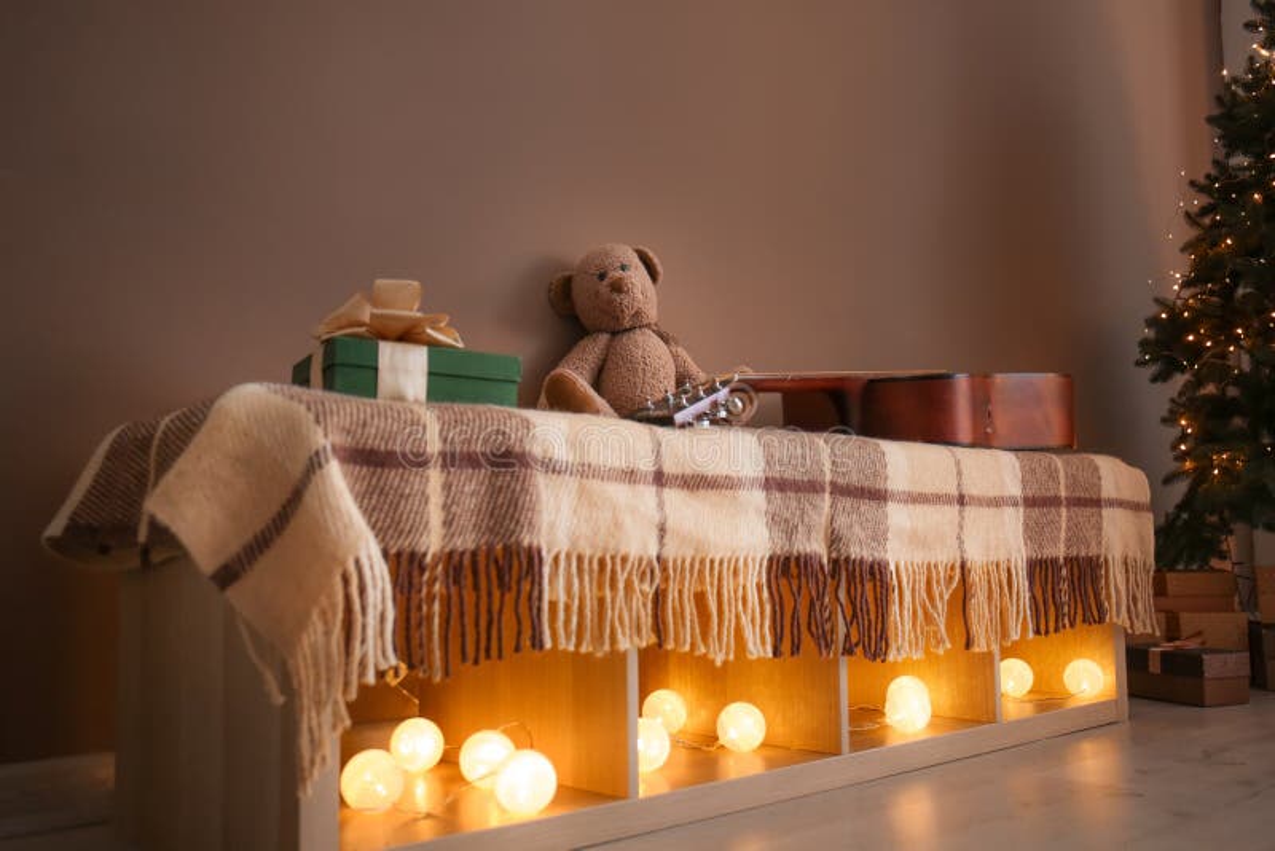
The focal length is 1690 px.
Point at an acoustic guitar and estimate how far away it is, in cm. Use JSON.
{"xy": [893, 405], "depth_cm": 249.0}
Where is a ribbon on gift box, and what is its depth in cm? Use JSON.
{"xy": [391, 337], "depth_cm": 187.9}
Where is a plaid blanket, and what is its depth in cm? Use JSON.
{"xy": [595, 536], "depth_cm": 177.8}
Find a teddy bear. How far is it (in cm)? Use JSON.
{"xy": [615, 337], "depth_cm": 255.2}
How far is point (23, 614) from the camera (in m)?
2.043
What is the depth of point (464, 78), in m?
2.478
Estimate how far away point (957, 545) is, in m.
2.171
